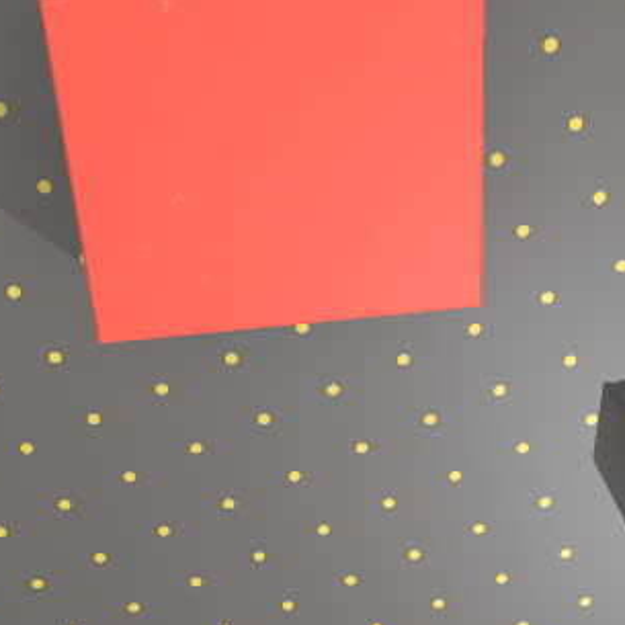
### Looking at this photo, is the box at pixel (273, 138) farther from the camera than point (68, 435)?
No.

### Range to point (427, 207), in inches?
9.1 inches.

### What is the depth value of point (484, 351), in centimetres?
29.4 centimetres.

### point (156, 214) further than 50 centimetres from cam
No.

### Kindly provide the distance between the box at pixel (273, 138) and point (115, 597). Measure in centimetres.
17.5 centimetres.

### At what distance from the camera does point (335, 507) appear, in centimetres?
31.2 centimetres.

